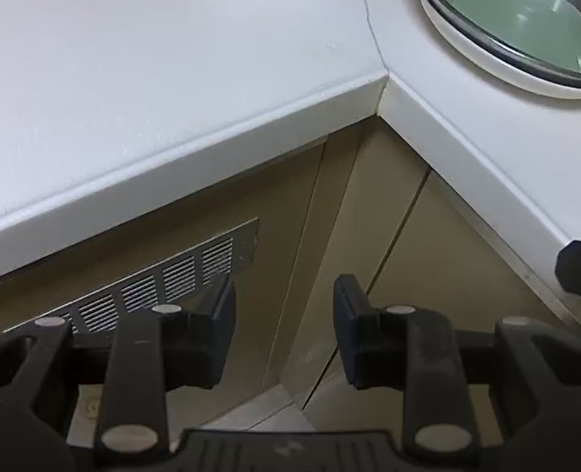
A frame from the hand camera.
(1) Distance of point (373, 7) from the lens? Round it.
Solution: Depth: 41 cm.
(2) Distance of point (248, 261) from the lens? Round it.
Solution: Depth: 50 cm.
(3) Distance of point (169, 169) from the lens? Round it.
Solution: Depth: 30 cm.
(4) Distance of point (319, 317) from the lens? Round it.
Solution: Depth: 70 cm.
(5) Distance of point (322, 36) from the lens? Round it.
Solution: Depth: 38 cm.
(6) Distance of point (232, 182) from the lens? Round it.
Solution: Depth: 38 cm.
